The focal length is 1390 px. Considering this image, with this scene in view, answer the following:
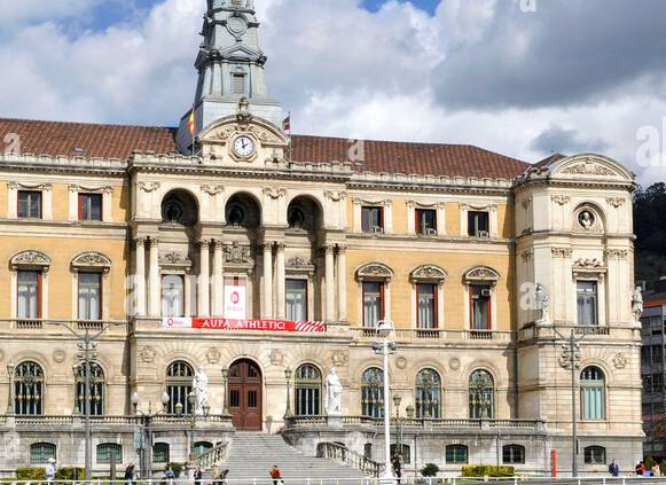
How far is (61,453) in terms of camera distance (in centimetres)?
7573

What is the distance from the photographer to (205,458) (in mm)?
72423

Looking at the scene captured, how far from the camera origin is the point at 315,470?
6882 cm

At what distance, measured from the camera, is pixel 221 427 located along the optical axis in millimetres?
77463

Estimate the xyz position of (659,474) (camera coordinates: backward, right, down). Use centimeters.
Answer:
(-6996, 1603, 1145)

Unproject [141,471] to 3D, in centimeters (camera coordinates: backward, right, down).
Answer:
(-6870, -955, 1147)

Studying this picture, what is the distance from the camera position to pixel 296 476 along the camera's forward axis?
221 feet

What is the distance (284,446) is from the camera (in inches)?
3020

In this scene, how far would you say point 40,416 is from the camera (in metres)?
75.8

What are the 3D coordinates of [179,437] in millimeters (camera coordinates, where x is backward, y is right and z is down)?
(-76798, -8525, 10852)

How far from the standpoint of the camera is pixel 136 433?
250 ft

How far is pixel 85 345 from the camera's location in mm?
73134
